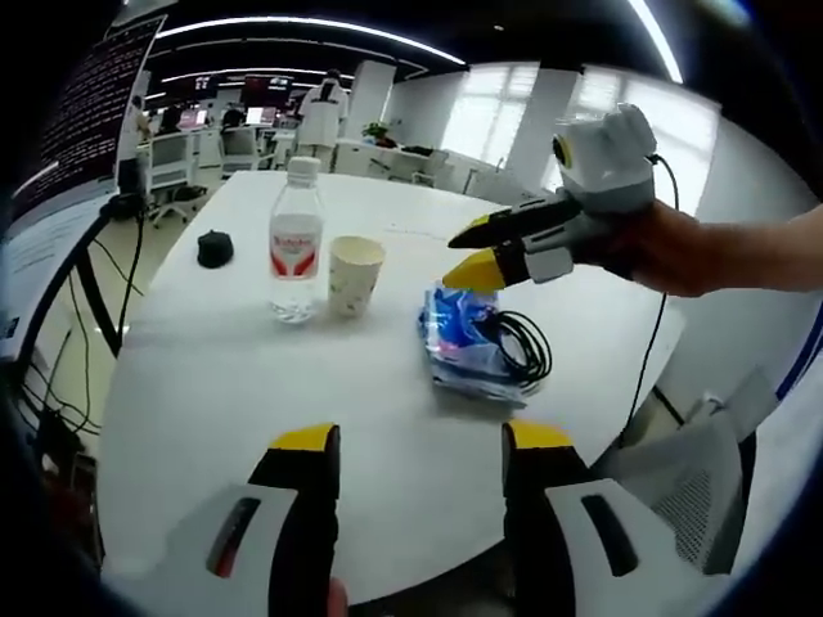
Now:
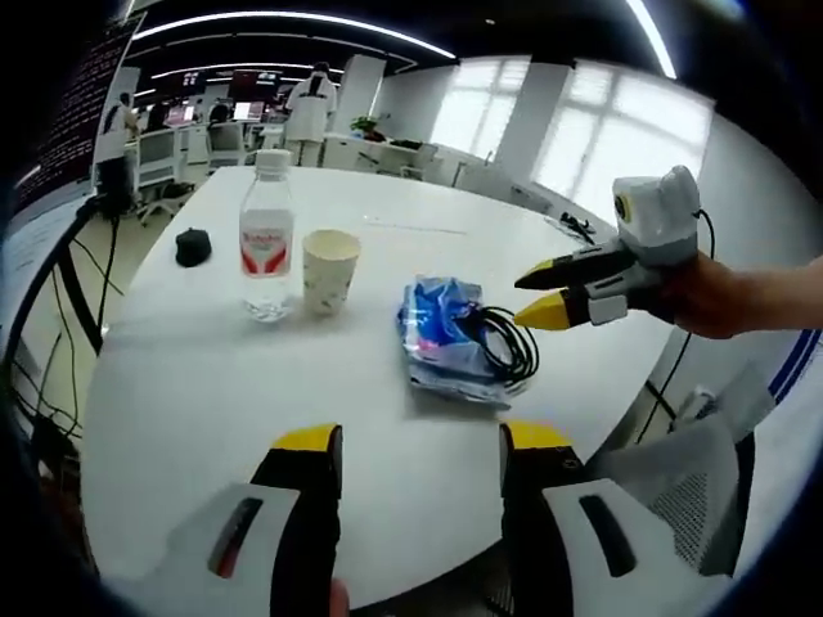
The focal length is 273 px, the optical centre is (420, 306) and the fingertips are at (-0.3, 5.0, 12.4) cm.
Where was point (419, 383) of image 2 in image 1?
[442, 382]
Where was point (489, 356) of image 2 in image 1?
[506, 357]
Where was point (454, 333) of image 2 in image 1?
[473, 335]
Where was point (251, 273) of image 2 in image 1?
[280, 275]
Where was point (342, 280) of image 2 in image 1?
[367, 284]
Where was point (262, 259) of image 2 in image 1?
[292, 262]
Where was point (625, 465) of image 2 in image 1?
[631, 464]
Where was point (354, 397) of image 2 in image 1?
[375, 397]
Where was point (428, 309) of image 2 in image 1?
[448, 312]
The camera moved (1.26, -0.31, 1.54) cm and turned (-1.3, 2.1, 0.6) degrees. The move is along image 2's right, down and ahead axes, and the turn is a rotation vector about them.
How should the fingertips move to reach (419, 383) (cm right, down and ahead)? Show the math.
Same point in image 1: (442, 382)
Lens distortion: small
With the camera's turn undone = (442, 382) rotated by (1.3, -2.1, -0.6) degrees = (433, 375)
Shift in x = 433 - 419 = 14 px
Pixels from centre = 433 - 420 = 13 px
Depth = (focal length × move right - pixels from centre × move ahead) / shift = (273 × 1.26 - 13 × 1.54) / 14 = (343.98 - 20.02) / 14 = 323.96 / 14 = 23.1 cm
Right of the camera ≈ -0.1 cm
Down from the camera ≈ 6.7 cm
From the fingertips = (right, down, depth) - fingertips = (-0.1, 6.7, 23.1) - (-0.3, 5.0, 12.4) = (0.2, 1.7, 10.7) cm
Would the fingertips close on that exact spot? no
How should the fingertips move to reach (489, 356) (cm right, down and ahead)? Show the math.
Same point in image 1: (506, 357)
Lens distortion: small
With the camera's turn undone = (506, 357) rotated by (1.3, -2.1, -0.6) degrees = (495, 349)
Shift in y = 349 - 356 = -7 px, too small to triangulate
Depth ≈ 28.8 cm
Right of the camera ≈ 7.5 cm
Down from the camera ≈ 5.5 cm
From the fingertips = (right, down, depth) - fingertips = (7.5, 5.5, 28.8) - (-0.3, 5.0, 12.4) = (7.8, 0.5, 16.4) cm
Would the fingertips close on that exact spot? no
